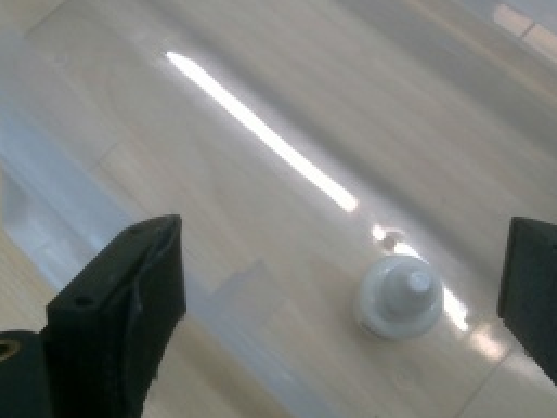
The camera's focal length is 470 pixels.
Question: How far away from the viewer does the spot at pixel [402, 102] sit in inches? A rough figure will do.
Answer: Around 10 in

Question: The small white cap at [397, 297] is how far from the box at [89, 72] in inches? A rough figure will do.
Answer: Around 9 in

Question: Tell me which of the small white cap at [397, 297] and the box at [89, 72] sits nearer to the lens.
Answer: The small white cap

Question: I want to know how far the spot at pixel [265, 304] is from the camera. (in inches) A rough figure will do.
Answer: Around 9 in

Question: Which is at less depth: the spot at pixel [3, 369] or the spot at pixel [85, 100]?
Answer: The spot at pixel [3, 369]

Question: Tell me the distance between the camera and the spot at pixel [209, 9]. (in inches) A rough figure will do.
Answer: Around 11 in

